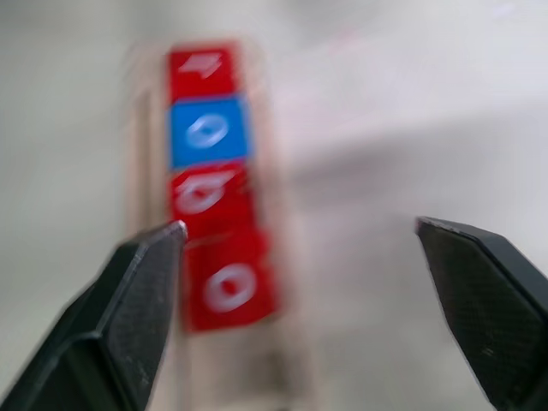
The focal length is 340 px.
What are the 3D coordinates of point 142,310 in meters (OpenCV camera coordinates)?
(-0.026, 0.022, 0.069)

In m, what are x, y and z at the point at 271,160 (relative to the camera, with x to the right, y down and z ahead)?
(0.001, -0.019, 0.141)

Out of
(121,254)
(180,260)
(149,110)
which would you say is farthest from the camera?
(149,110)

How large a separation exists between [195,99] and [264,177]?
4.6cm

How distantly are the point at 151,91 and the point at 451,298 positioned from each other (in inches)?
5.57

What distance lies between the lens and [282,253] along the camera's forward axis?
12.6 cm

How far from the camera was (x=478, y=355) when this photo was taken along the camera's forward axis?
0.07 metres

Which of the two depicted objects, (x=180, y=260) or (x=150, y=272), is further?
(x=180, y=260)

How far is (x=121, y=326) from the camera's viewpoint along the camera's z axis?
61 mm

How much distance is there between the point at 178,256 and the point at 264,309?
0.04 meters

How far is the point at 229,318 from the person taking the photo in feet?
0.37

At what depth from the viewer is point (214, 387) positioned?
0.11 meters

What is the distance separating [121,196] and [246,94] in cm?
6.9

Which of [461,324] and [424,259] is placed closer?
[461,324]

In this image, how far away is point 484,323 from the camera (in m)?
0.07

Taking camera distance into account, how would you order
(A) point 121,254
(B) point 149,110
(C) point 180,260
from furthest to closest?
(B) point 149,110 > (C) point 180,260 > (A) point 121,254

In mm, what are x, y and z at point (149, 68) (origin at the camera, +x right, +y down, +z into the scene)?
(-56, -64, 157)

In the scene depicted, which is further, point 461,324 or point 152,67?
point 152,67

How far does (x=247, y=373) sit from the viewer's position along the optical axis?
112 millimetres

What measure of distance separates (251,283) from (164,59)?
0.11m

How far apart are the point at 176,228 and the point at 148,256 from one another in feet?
0.07

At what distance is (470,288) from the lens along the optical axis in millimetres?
75

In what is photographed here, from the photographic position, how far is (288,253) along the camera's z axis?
0.13 m
